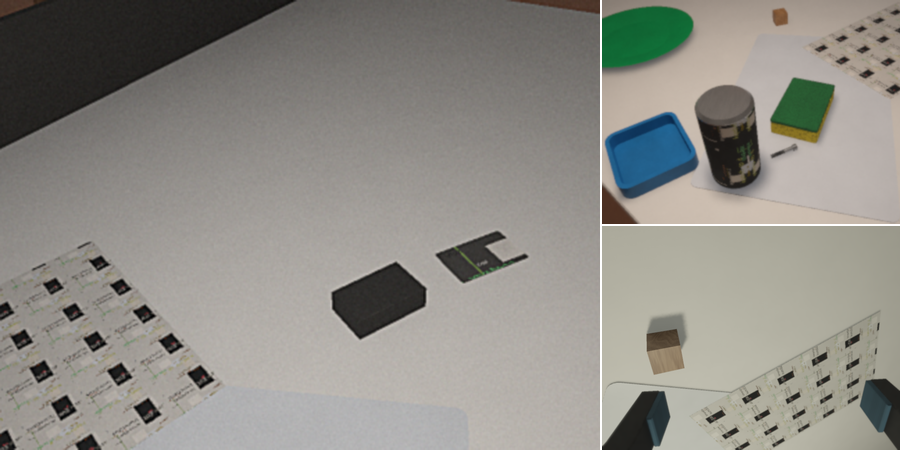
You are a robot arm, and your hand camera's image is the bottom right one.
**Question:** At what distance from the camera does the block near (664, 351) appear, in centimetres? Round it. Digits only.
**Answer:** 19

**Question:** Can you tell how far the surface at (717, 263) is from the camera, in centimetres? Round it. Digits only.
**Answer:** 19

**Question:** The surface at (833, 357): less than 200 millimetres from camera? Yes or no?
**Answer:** no

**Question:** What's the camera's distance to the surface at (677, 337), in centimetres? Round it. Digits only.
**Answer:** 20

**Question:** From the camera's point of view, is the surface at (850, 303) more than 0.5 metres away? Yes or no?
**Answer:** no

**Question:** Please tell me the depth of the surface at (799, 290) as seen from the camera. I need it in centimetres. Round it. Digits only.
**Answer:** 24

